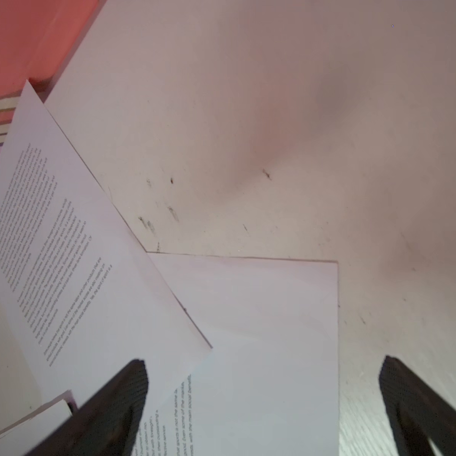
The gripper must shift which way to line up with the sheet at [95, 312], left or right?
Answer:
left
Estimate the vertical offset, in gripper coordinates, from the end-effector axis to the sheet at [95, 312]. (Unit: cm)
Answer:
down 7.3 cm
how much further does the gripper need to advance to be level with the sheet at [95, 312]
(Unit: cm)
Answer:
10.7 cm
